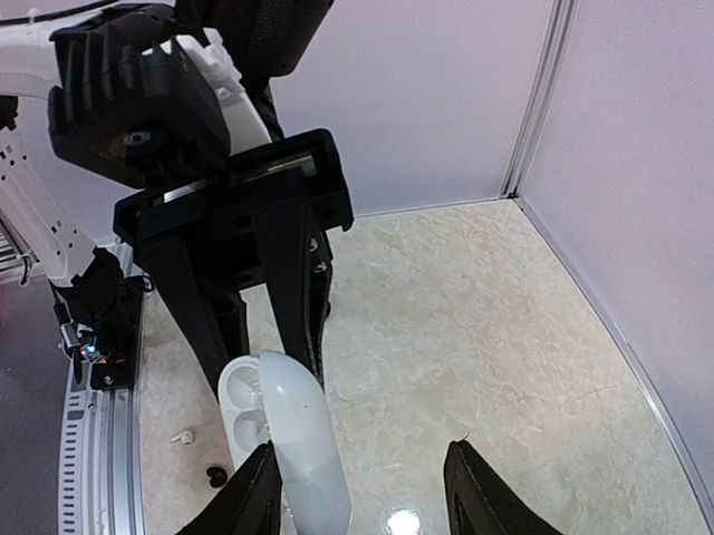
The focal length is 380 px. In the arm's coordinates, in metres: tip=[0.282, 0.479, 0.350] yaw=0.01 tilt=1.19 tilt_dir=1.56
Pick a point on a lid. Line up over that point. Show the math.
Lid: at (307, 446)
Where the gripper would land: (348, 532)
Error right in the picture: about -0.015 m
Error up in the picture: about 0.002 m
Picture right, in the arm's axes = (cos(yaw), sin(yaw)) = (cos(0.01), sin(0.01)) = (1.000, 0.010)
Picture up, in the arm's axes = (-sin(yaw), cos(yaw)) = (-0.010, 1.000)
Move = error right * picture right + error up * picture up = -0.015 * (1.000, 0.010) + 0.002 * (-0.010, 1.000) = (-0.015, 0.002) m
Target = tip + move = (0.282, 0.479) + (-0.015, 0.002) = (0.267, 0.481) m
Length of the move = sqrt((-0.015)^2 + 0.002^2) = 0.015 m
Lined up before moving (within 0.02 m)? 0.015 < 0.02, so yes
